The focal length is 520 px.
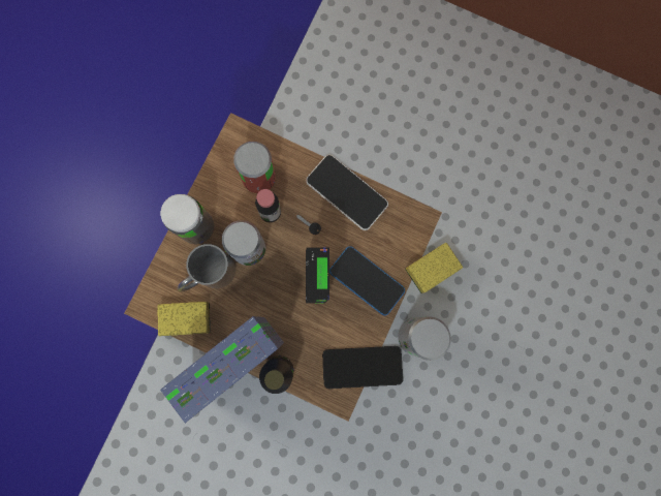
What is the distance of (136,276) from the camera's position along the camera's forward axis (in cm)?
181.0

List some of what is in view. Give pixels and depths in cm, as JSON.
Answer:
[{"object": "phone", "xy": [363, 367], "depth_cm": 97.4}, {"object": "jar", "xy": [187, 219], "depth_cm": 87.1}, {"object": "box", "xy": [221, 367], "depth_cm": 76.2}]

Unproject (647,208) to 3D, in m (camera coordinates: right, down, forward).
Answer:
(0.643, -0.081, 1.053)

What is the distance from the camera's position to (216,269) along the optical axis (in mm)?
992

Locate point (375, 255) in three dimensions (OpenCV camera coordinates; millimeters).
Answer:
(88, 15, 1013)

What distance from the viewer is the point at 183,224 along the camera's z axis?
869 millimetres

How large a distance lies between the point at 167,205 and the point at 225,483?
0.511 metres

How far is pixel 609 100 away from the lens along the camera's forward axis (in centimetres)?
108.2

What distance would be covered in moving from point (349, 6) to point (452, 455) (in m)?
0.918

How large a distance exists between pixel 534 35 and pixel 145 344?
4.878 feet

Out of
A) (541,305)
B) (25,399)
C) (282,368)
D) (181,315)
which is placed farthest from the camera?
(25,399)

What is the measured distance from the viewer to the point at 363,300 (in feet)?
3.282

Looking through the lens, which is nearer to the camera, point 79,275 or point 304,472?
point 304,472

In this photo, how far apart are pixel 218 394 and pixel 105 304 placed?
1203mm

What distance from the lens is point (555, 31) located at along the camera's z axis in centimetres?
104.5

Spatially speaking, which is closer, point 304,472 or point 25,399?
point 304,472

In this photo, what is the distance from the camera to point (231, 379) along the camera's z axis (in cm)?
76.1

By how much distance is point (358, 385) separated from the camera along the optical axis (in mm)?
969
